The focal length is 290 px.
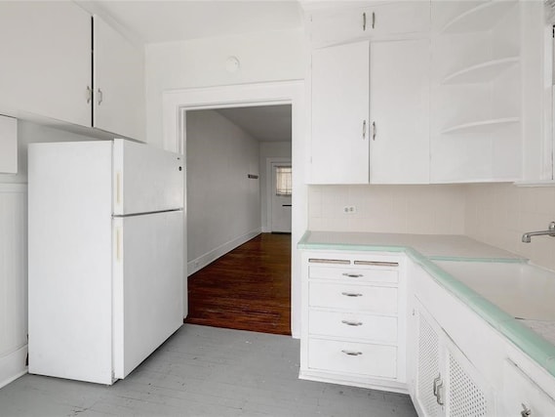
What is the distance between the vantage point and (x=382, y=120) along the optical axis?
1.90 metres

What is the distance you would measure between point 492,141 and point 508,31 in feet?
1.90

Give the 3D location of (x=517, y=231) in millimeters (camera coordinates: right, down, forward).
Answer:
(1321, 129, 1571)

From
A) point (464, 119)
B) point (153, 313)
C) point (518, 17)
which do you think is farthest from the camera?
point (153, 313)

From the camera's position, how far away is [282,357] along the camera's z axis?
2168mm

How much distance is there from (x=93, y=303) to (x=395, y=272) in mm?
1862

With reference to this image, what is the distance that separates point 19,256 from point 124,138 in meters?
1.15

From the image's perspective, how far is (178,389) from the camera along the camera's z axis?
182 cm

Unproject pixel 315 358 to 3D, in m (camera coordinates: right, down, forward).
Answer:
(0.24, 0.95, 1.82)

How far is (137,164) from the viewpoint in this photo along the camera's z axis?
6.22 ft

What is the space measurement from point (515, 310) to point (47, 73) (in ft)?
8.92

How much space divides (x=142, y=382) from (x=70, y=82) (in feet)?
6.57

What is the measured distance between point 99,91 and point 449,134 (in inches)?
95.7

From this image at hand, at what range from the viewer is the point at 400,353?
170 centimetres

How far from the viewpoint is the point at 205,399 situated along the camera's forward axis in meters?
1.73

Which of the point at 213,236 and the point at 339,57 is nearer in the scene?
the point at 339,57

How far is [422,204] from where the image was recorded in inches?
88.9

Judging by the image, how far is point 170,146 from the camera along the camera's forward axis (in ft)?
8.73

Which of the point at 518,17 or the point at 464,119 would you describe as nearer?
the point at 518,17

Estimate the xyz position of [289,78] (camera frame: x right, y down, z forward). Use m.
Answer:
(0.10, -1.08, 2.41)

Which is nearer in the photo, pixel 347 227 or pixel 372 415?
pixel 372 415

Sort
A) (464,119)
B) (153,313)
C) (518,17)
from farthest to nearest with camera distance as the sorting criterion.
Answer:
(153,313) > (464,119) > (518,17)

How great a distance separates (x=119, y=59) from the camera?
7.64 ft
